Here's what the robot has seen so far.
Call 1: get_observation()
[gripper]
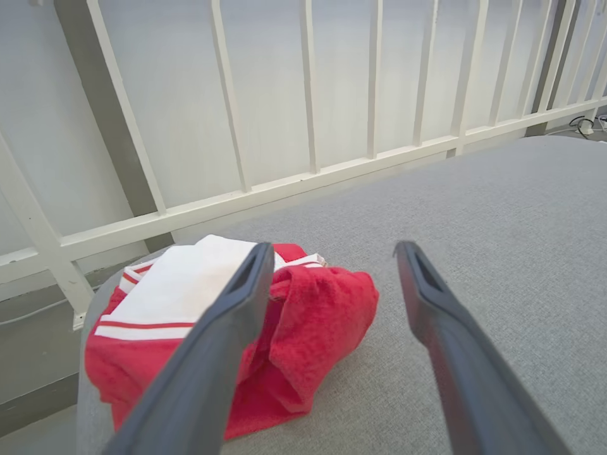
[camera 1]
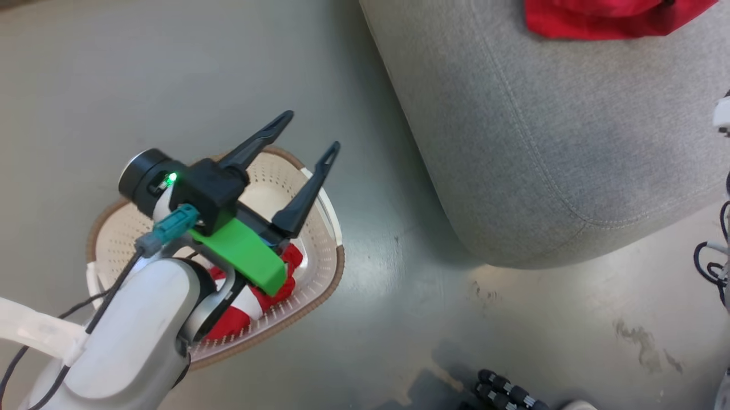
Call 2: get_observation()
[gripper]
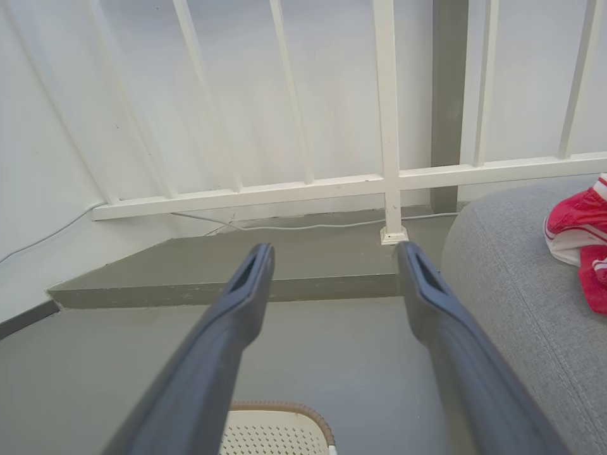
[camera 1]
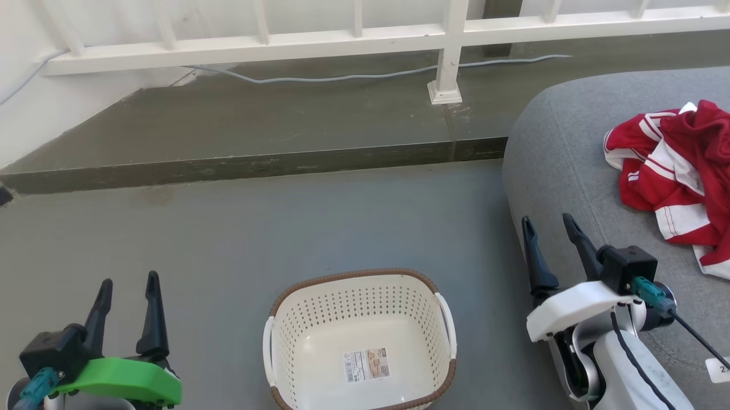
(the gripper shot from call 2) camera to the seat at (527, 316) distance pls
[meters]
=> 0.273
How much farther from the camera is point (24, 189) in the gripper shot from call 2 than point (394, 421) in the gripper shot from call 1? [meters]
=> 0.646
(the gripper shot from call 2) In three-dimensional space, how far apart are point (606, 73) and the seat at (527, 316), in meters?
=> 0.888
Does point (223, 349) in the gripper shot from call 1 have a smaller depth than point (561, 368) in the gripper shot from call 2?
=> Yes.
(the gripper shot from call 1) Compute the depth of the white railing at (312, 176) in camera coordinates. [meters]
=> 0.787
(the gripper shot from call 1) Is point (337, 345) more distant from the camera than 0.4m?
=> No.
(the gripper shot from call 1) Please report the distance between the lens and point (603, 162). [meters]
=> 0.487
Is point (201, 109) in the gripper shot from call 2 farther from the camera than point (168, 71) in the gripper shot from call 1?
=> Yes.
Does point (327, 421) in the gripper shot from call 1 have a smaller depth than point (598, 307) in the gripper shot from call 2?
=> Yes.
